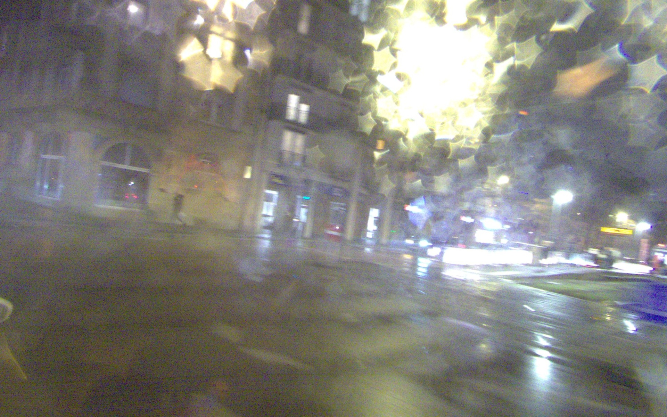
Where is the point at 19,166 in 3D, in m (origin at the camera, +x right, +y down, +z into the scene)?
(-18.03, -2.83, 19.60)

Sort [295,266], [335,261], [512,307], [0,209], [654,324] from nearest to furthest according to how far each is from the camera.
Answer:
[654,324] < [512,307] < [295,266] < [335,261] < [0,209]

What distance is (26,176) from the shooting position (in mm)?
19046

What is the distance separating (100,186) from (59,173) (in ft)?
7.44

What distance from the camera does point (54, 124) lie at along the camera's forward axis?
17.5 metres

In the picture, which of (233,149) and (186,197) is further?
(233,149)

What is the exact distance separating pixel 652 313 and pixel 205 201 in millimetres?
19172

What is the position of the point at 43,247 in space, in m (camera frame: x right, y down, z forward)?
(-6.38, 0.62, 7.49)

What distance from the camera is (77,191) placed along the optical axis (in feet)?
53.6

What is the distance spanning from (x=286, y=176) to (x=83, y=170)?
11.0m

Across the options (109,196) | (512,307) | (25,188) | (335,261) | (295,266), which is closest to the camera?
(512,307)

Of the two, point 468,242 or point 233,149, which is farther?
point 468,242

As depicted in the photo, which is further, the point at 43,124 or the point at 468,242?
the point at 468,242

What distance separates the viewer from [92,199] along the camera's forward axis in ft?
54.9

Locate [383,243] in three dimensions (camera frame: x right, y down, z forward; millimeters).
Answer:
(4002, 2049, 28417)

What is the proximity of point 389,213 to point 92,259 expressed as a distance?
798 inches

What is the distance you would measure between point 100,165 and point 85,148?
3.14ft

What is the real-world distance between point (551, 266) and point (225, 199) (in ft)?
68.3

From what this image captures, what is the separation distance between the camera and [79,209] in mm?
16414

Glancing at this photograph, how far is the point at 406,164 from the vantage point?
3481 cm

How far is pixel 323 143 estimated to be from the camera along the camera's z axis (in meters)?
24.1

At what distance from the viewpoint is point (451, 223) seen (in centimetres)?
3974

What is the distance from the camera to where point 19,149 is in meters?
19.7
